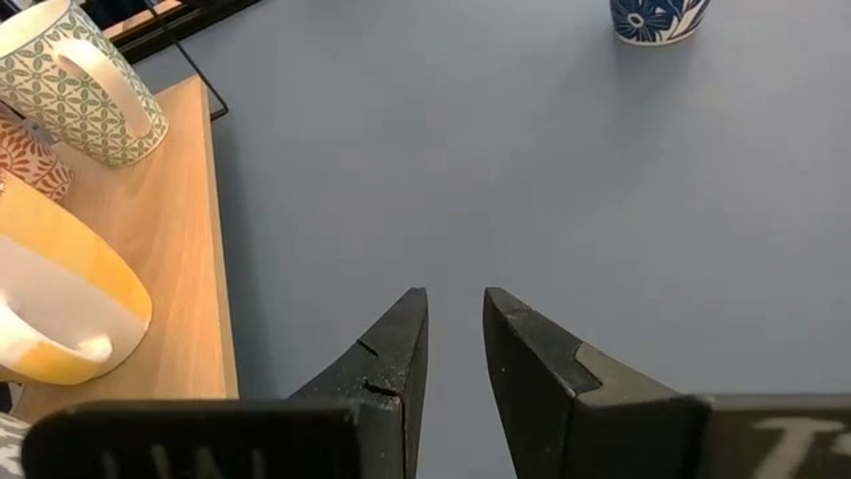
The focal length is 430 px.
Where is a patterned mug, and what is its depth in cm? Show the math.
Pixel: (81, 81)
Endpoints: (36, 123), (117, 52)
Size in the image = sqrt((117 - 36)^2 + (123 - 52)^2) = 108 px
Physical size ≈ 8.1 cm
Distance = focal length * physical size / size in the image = 430 * 8.1 / 108 = 32.2 cm
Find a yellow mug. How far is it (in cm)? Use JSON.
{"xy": [60, 306], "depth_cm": 20.2}
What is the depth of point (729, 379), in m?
0.20
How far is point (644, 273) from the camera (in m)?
0.24
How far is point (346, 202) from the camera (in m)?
0.34
